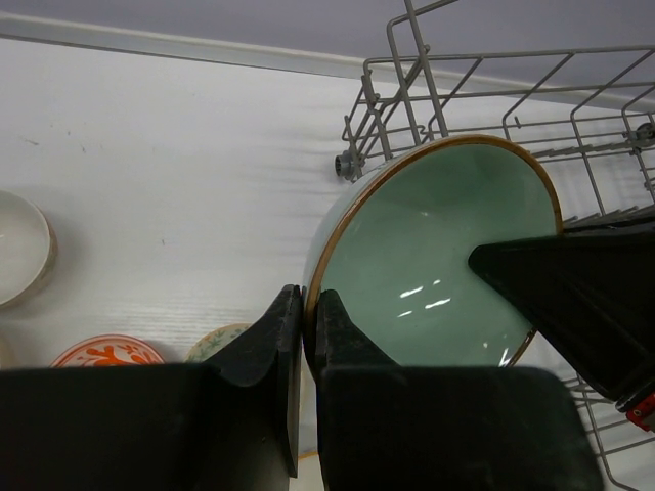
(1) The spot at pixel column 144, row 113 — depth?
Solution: Maybe 48.1 cm.
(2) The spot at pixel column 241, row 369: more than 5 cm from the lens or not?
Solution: Yes
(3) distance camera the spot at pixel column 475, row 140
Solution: It's roughly 14.5 cm from the lens.
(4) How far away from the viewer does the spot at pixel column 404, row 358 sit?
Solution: 19.3 cm or so.
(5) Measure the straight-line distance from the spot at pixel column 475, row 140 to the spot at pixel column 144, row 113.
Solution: Around 45.4 cm.
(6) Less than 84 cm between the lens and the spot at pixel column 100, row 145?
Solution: Yes
